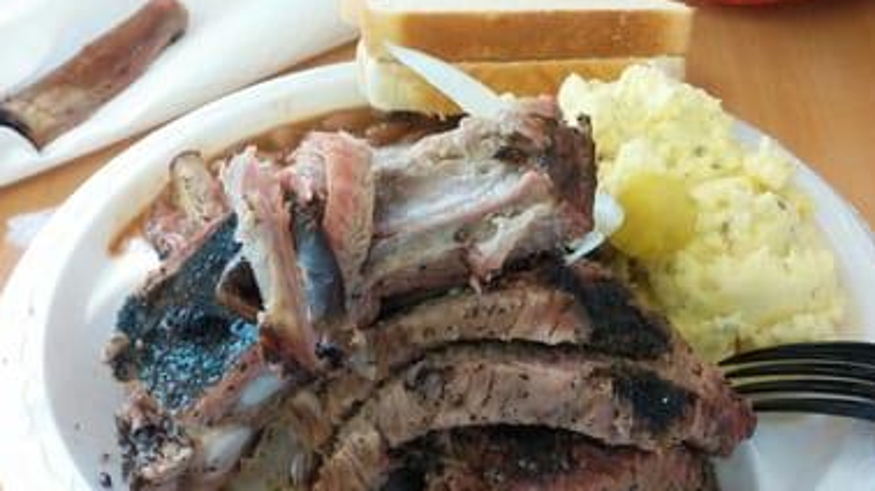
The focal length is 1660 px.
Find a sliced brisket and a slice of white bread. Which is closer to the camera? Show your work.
Sliced brisket: pixel (531, 401), depth ~ 42.2 cm
Slice of white bread: pixel (510, 17), depth ~ 58.4 cm
Compare the depths: 42.2 < 58.4
Closer to the camera: sliced brisket
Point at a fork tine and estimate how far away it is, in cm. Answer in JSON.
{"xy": [815, 353], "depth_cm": 46.3}
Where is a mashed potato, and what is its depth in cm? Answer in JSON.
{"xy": [707, 216], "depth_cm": 49.1}
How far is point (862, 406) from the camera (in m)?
0.445
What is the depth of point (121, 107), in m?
0.624
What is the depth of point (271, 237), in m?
0.408
